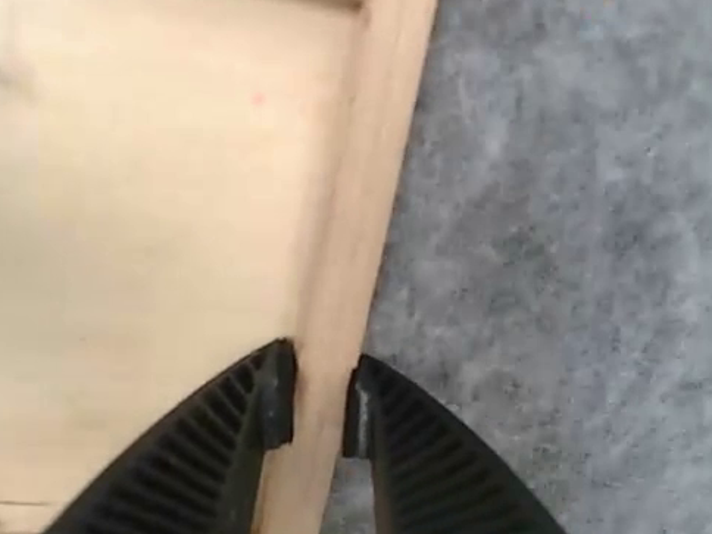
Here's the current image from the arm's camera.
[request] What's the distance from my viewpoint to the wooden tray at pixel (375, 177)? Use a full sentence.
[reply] From the viewpoint of this photo, the wooden tray at pixel (375, 177) is 0.104 metres away.
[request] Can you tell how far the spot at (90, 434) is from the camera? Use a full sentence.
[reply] The depth of the spot at (90, 434) is 0.117 metres.
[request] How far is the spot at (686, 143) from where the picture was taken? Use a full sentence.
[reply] The spot at (686, 143) lies at roughly 0.121 metres from the camera.
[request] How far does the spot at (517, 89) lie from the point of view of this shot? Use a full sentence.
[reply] In this image, the depth of the spot at (517, 89) is roughly 0.111 metres.
